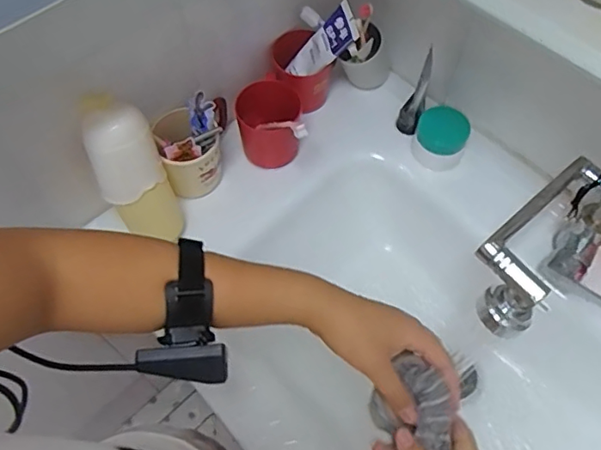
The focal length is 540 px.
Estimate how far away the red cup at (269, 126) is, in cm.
75.4
